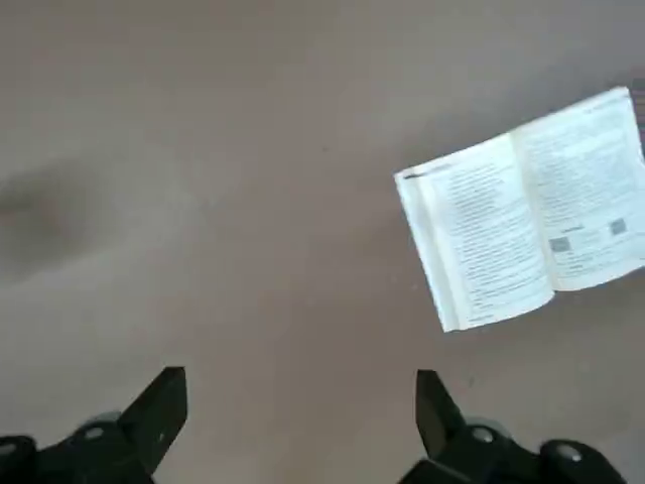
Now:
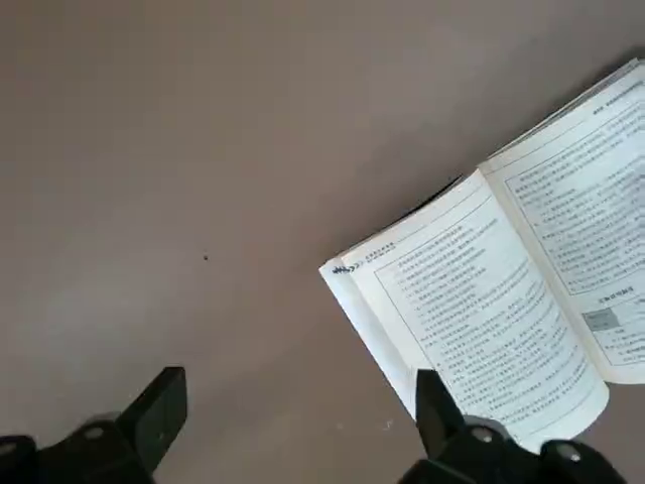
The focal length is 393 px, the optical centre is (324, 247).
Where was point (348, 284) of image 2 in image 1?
[411, 187]
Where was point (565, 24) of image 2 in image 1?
[582, 52]
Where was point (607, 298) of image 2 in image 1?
[566, 231]
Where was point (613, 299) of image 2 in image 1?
[570, 232]
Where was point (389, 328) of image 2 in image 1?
[433, 219]
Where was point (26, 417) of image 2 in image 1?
[186, 231]
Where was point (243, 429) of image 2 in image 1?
[322, 270]
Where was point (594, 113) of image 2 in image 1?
[585, 113]
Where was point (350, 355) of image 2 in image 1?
[401, 236]
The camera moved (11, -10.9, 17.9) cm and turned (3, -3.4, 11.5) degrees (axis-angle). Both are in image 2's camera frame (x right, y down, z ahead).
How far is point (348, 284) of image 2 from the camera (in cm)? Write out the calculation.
Match in image 1: (411, 187)
Lens distortion: small
Corrected for the turn = (411, 187) rotated by (-3, 3.4, -11.5) degrees = (423, 189)
Disparity in y = 189 - 284 = -95 px
Pixels from centre = 189 - 247 = -58 px
Depth = (focal length × move down - pixels from centre × move ahead) / disparity = (393 × (-10.9) - (-58) × 17.9) / (-95) = (-4283.7 - (-1038.2)) / (-95) = -3245.5 / (-95) = 34.2 cm
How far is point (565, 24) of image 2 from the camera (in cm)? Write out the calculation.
Match in image 1: (582, 52)
Lens distortion: small
Corrected for the turn = (582, 52) rotated by (-3, 3.4, -11.5) degrees = (565, 20)
Disparity in y = 20 - 24 = -4 px, too small to triangulate
Depth by eye ≈ 33.6 cm
